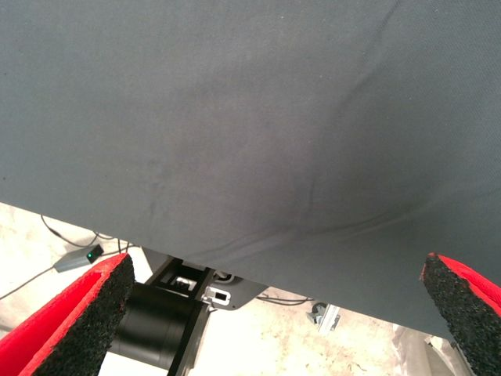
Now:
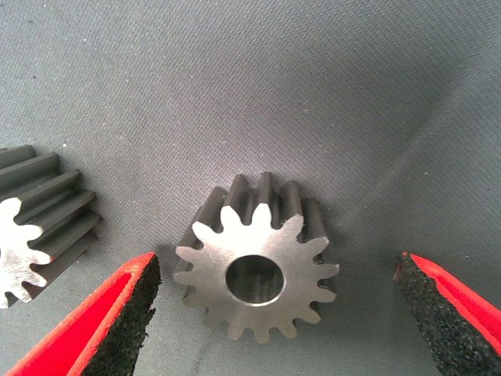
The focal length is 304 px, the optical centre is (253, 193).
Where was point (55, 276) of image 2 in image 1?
out of view
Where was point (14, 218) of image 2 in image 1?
out of view
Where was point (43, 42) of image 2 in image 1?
out of view
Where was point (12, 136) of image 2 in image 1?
out of view
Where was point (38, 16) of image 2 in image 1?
out of view
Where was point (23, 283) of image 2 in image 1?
out of view
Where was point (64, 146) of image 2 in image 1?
out of view
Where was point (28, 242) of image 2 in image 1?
out of view
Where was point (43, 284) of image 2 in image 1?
out of view
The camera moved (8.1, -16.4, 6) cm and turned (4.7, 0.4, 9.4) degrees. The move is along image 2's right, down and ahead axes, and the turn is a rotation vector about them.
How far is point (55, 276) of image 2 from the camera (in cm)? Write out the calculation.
Same point in image 1: out of view, so can't triangulate
Depth ≈ 8.3 cm
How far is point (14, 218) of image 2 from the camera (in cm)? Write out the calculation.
Same point in image 1: out of view, so can't triangulate
Depth ≈ 7.4 cm
